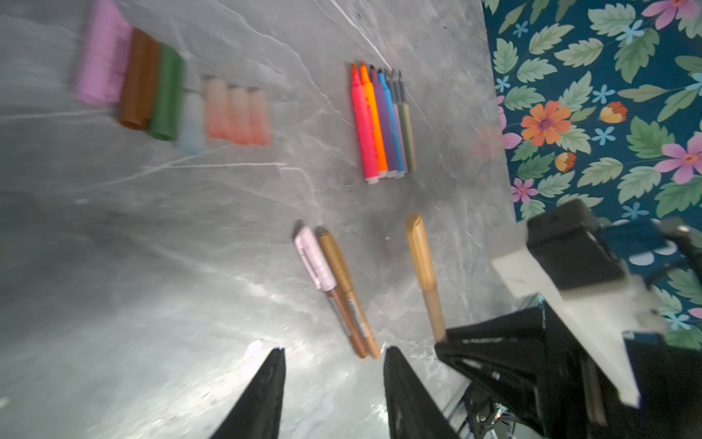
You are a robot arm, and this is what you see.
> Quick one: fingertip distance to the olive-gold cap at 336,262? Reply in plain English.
13.6 cm from the fingertips.
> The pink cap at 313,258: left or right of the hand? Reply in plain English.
For the pink cap at 313,258, it's left.
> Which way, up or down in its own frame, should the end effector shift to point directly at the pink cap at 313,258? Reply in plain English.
In the tool frame, the vertical direction toward the pink cap at 313,258 is down.
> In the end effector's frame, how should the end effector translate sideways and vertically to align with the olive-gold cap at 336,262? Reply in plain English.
The gripper should go 0.2 cm right and 4.6 cm down.
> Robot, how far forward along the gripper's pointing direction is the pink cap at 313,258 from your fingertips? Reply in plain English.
Roughly 12.0 cm ahead of the tips.
